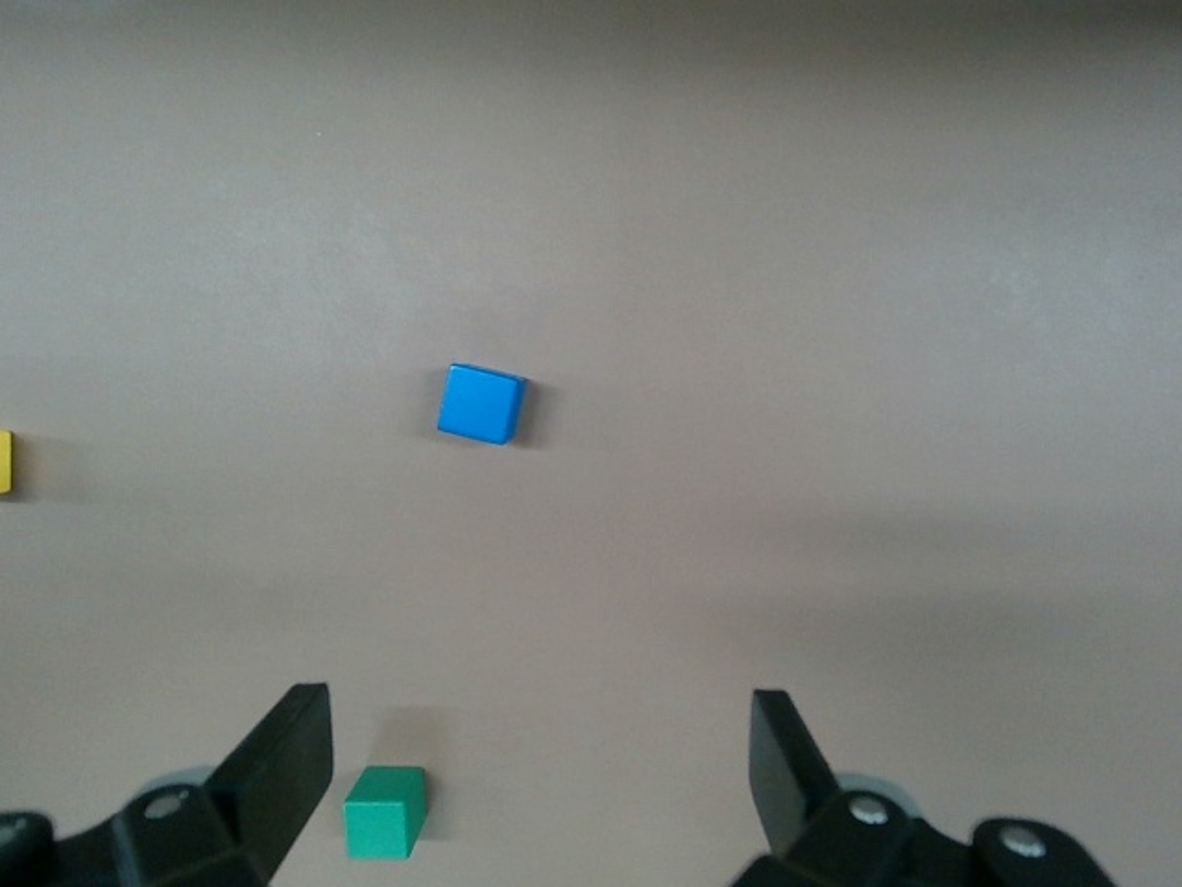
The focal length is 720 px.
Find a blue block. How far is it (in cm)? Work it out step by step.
Location: (482, 398)
Edge pixels: (443, 395), (518, 413)
Span in pixels = √((518 - 443)² + (413 - 395)²) = 77 px
True span ≈ 5.5 cm
Distance from the camera = focal length × true span / span in pixels = 720 × 5.5 / 77 = 51.4 cm
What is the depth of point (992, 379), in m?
0.54
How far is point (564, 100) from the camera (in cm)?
52.6
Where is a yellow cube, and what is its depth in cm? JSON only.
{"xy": [6, 435], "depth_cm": 56.9}
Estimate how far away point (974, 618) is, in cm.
56.1
